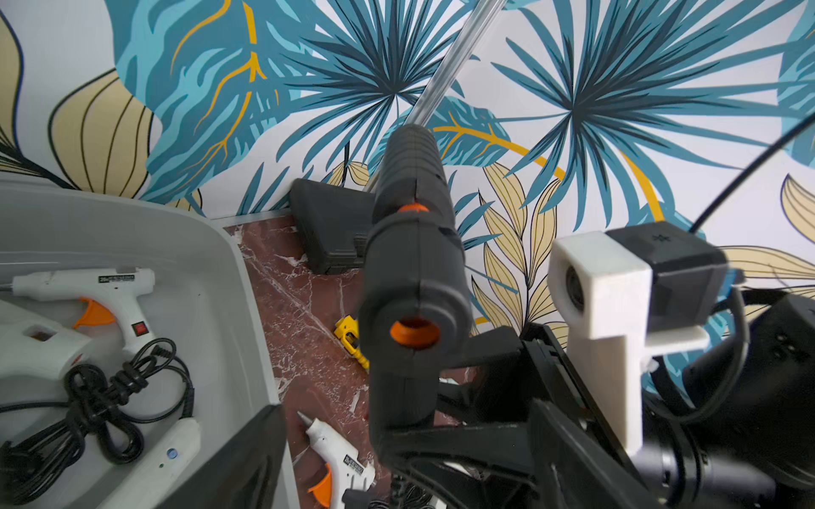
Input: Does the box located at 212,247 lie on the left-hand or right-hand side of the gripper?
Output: left
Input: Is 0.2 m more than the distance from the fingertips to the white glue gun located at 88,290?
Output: no
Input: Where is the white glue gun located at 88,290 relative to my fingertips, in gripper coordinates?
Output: left by 0.341 m, down by 0.083 m, forward by 0.193 m
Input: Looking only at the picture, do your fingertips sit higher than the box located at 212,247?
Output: no
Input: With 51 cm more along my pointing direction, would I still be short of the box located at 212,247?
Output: no
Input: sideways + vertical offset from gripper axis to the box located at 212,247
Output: left by 0.250 m, down by 0.071 m
